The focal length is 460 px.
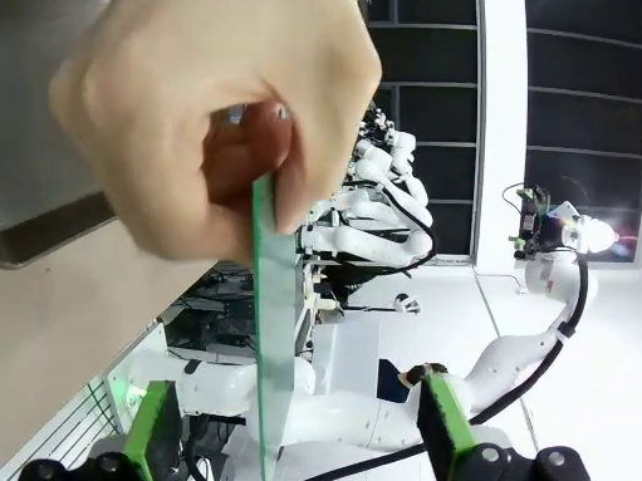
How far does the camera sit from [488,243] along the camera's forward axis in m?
6.250

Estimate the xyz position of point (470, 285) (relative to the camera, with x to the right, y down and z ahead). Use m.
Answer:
(2.035, 0.609, 5.920)

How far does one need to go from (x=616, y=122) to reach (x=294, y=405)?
6.518 m

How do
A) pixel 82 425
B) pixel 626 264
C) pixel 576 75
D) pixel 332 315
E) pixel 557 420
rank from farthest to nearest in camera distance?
pixel 626 264 → pixel 576 75 → pixel 557 420 → pixel 332 315 → pixel 82 425

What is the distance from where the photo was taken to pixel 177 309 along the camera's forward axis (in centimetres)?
246.0

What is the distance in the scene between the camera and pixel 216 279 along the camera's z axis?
2413 millimetres

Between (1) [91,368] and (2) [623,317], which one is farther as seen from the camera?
(2) [623,317]

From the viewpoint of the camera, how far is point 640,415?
311.5 centimetres

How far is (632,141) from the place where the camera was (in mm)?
5360

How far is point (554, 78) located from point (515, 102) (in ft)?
2.268

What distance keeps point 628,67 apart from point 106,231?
22.639 ft

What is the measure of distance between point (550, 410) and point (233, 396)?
3560 mm

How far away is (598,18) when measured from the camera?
194.14 inches

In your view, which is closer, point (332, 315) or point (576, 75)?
point (332, 315)

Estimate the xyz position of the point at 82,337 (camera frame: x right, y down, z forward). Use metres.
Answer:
(-0.336, 0.137, 0.569)

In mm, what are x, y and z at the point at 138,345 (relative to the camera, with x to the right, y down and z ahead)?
(-405, 236, 937)

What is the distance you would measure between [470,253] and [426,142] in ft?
5.706

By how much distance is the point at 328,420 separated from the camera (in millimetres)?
830

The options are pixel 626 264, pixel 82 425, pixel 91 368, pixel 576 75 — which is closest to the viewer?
pixel 91 368

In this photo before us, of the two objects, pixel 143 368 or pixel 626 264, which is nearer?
pixel 143 368

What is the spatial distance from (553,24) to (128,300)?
6417 millimetres

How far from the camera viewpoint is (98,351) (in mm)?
611

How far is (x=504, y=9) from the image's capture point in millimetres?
5176
